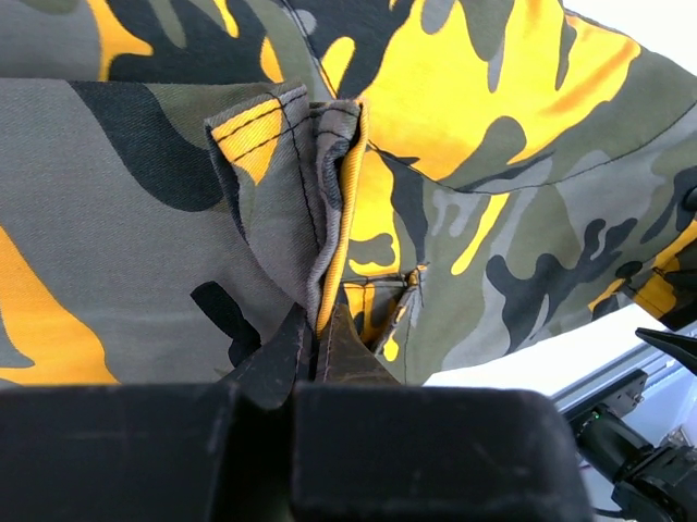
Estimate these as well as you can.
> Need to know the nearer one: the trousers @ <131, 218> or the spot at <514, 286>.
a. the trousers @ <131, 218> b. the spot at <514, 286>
a.
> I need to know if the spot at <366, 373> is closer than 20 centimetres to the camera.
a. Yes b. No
a.
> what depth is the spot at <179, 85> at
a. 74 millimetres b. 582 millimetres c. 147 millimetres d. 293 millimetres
c.
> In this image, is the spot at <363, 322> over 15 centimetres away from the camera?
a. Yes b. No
a.
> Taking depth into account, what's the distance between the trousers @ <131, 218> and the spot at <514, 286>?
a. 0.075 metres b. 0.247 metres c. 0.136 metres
b.
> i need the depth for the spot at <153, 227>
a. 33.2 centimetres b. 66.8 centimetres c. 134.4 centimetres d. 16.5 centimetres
d.
